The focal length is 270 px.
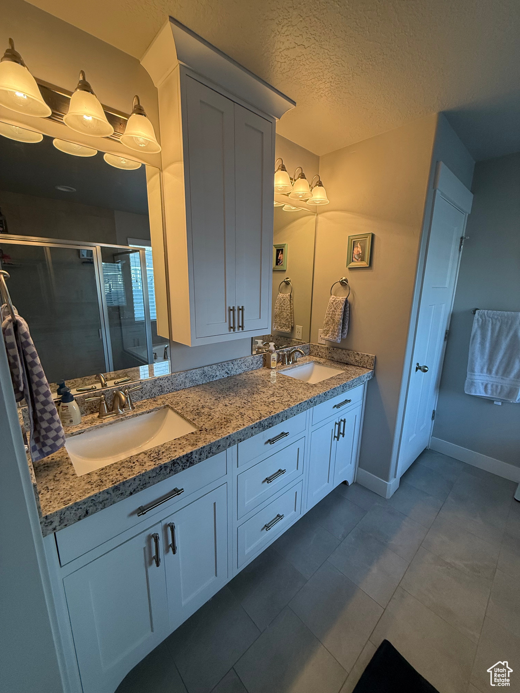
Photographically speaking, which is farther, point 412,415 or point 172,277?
point 412,415

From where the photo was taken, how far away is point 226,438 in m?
1.05

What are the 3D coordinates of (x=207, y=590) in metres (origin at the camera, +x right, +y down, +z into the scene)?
(-0.23, 1.05, 1.16)

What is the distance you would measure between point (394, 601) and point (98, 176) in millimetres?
2400

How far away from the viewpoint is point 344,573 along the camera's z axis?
144 centimetres

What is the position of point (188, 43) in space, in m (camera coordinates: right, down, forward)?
(-0.27, -1.15, 1.03)

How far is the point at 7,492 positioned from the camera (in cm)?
41

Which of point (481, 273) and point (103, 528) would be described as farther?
point (481, 273)

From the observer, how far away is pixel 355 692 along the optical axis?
1.01 m

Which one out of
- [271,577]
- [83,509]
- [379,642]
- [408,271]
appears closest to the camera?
[83,509]

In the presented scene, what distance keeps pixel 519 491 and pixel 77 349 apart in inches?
117

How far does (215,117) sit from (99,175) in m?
0.56

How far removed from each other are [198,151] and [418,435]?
2520 mm

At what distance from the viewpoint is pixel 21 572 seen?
0.44 metres

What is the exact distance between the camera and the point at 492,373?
2123mm

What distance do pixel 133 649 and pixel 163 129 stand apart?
2063mm

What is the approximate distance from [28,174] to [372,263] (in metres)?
1.83

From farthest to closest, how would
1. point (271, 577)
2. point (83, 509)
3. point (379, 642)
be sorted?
point (271, 577)
point (379, 642)
point (83, 509)

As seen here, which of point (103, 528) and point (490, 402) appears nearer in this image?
point (103, 528)

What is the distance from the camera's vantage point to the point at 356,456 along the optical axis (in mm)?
2076

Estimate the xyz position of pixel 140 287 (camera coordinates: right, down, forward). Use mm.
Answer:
(-577, -284, 1304)

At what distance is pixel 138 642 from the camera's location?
96 cm

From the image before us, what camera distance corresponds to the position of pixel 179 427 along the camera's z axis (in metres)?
1.20
